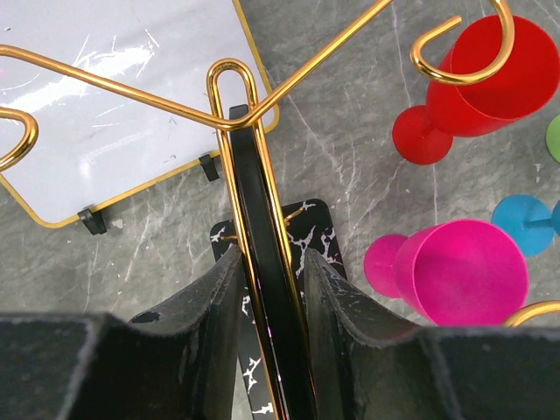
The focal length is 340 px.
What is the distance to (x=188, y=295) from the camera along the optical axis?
0.091m

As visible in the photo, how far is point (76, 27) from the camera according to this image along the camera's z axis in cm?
31.2

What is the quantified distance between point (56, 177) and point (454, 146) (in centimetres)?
45.9

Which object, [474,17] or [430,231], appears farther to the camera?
[474,17]

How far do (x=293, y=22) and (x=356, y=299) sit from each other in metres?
0.436

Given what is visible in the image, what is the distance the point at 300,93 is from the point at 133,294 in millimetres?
317

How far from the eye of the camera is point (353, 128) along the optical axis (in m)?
0.421

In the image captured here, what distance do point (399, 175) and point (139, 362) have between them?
41.3 cm

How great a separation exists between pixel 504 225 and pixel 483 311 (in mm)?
195

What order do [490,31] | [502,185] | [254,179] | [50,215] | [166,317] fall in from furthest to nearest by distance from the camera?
1. [502,185]
2. [50,215]
3. [490,31]
4. [254,179]
5. [166,317]

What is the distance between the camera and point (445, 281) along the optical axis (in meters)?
0.317

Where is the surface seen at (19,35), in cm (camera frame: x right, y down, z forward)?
(-23.3, -15.9, 30.5)

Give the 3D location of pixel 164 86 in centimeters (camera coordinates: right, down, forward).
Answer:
(-11.8, -13.0, 35.2)

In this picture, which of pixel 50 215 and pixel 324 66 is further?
pixel 324 66

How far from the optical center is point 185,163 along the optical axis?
0.390 meters

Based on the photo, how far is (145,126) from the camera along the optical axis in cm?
36.4

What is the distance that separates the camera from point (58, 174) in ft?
1.187

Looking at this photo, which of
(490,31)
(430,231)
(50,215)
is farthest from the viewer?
(50,215)

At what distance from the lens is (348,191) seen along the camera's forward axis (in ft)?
1.356

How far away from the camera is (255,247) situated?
13.7 centimetres

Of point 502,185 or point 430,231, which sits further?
point 502,185

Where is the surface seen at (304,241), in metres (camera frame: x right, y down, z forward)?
(0.029, 0.034, 0.389)

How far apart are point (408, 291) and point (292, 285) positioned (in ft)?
0.499
